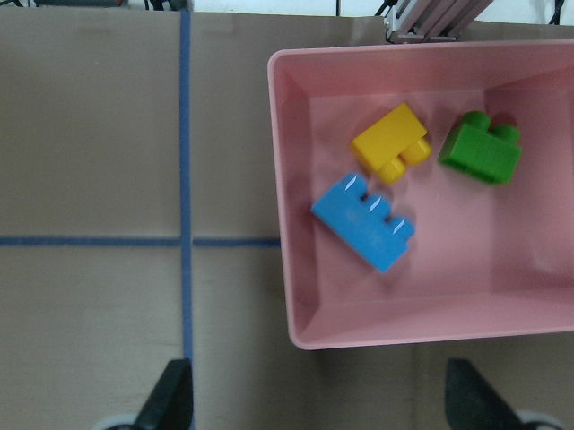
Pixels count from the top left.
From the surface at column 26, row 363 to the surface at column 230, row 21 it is 40 cm.
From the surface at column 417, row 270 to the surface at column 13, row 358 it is 42 cm.
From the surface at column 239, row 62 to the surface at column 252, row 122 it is 6 cm.
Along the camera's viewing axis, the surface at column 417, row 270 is 43 cm out.
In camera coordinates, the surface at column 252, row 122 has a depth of 42 cm.
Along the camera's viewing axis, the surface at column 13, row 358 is 42 cm out.
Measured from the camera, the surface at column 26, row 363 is 42 cm away.
